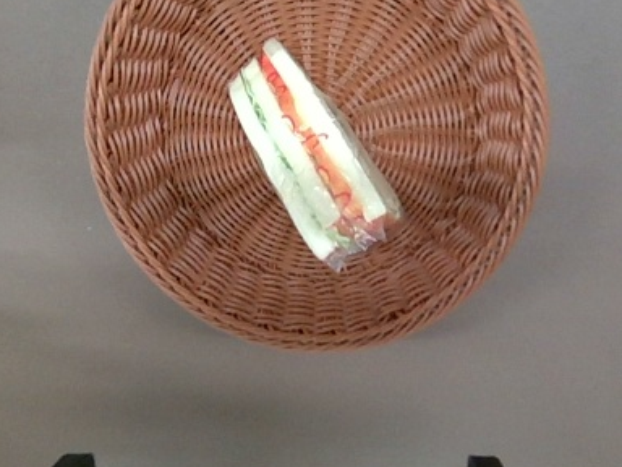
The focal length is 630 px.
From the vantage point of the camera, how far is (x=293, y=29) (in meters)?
0.424

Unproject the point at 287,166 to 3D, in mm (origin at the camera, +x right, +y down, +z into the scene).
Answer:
(-13, -39, 368)

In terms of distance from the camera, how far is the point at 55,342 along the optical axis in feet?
1.698

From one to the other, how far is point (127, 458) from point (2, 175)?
0.257 meters

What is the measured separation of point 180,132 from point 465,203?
20.6 cm

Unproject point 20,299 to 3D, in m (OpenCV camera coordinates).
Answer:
(-0.233, 0.053, 0.509)

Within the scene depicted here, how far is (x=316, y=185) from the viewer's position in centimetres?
34.6

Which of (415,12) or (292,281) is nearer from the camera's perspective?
(415,12)

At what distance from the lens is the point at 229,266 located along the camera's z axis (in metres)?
0.465

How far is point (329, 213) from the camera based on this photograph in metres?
0.337

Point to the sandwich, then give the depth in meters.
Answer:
(315,158), 0.358 meters

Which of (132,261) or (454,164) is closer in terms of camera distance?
(454,164)

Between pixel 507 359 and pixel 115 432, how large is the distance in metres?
0.335

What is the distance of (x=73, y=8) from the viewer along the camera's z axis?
0.444 metres

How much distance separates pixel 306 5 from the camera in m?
0.418

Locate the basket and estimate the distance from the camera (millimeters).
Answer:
[459, 12], 393 millimeters

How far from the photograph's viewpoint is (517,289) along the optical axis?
18.62 inches

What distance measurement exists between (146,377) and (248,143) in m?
0.218

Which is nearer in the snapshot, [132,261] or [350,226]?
[350,226]
